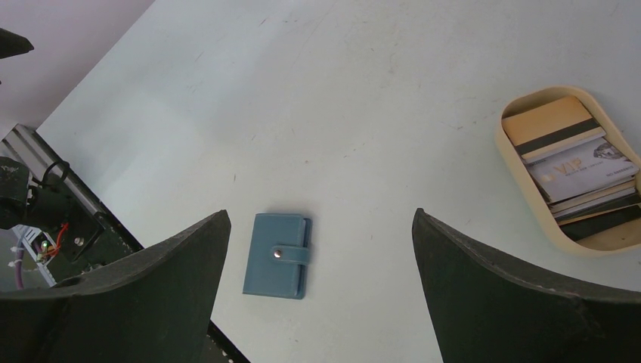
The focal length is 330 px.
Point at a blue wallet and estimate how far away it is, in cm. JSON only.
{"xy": [279, 252], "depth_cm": 40.7}
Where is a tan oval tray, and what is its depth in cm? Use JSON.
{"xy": [617, 240], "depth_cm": 33.0}
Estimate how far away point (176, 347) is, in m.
0.095
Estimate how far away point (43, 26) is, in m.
0.658
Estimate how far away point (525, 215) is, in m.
0.368
